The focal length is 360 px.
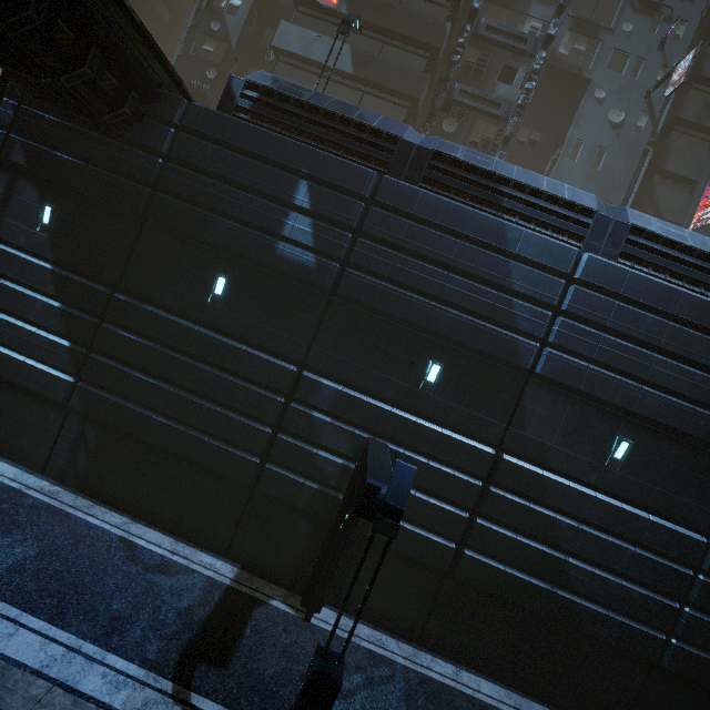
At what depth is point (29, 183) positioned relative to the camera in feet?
35.2

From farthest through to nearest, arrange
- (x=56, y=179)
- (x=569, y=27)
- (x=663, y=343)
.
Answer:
(x=569, y=27) > (x=56, y=179) > (x=663, y=343)

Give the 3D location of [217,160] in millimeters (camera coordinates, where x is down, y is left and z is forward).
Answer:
(-5600, 3941, 10211)

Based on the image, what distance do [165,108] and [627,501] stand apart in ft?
56.8

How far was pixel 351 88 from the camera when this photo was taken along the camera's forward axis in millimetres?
20078

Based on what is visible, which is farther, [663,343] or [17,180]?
[17,180]

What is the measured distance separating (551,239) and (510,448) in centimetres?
591

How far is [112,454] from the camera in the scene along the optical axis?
10508 mm

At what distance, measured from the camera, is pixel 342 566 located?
1013cm

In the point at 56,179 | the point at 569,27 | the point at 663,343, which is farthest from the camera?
the point at 569,27

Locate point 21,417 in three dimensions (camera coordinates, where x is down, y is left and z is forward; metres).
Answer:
(1.88, 10.01, 10.66)

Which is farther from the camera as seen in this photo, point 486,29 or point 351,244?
point 486,29

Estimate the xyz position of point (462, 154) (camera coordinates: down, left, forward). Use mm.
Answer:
(-5954, -3183, 10555)

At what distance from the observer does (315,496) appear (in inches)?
393

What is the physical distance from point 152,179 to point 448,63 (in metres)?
19.1

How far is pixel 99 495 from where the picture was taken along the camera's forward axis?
10516 mm

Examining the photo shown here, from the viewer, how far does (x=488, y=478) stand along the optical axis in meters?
9.95

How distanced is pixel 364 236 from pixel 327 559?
29.4 feet

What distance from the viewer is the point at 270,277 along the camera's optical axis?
10.3 metres

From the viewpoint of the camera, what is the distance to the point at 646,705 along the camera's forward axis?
968 cm

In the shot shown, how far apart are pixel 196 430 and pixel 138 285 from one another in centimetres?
464

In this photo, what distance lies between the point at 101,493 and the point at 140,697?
603cm
